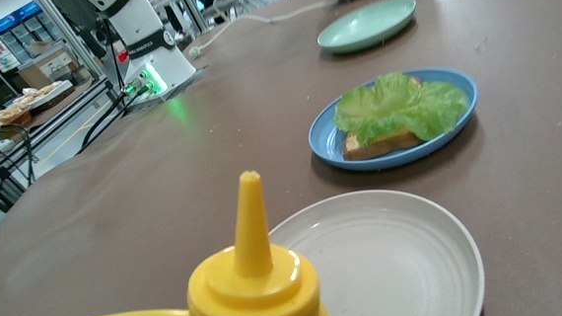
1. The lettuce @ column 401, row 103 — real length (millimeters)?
155 millimeters.
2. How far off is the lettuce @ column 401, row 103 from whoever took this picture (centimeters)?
42.8 centimeters.
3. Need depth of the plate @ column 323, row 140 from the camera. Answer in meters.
0.477 meters.
